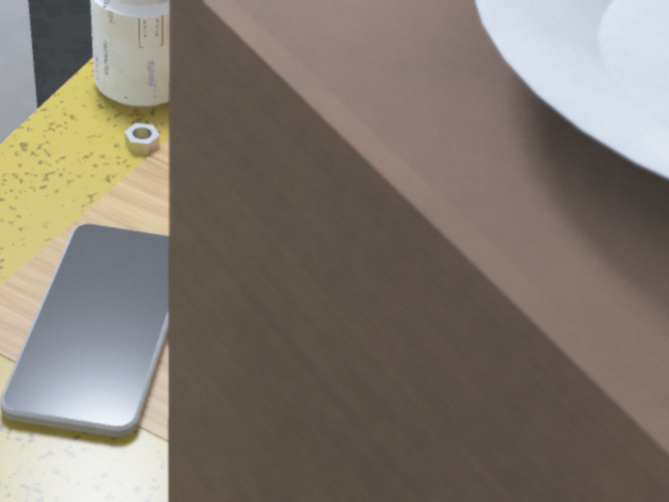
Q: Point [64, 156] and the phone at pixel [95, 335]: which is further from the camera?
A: point [64, 156]
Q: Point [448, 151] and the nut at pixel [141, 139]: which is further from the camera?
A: the nut at pixel [141, 139]
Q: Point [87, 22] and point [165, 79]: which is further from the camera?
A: point [87, 22]
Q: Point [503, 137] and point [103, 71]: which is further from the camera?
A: point [103, 71]
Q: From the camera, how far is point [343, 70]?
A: 34.7 cm
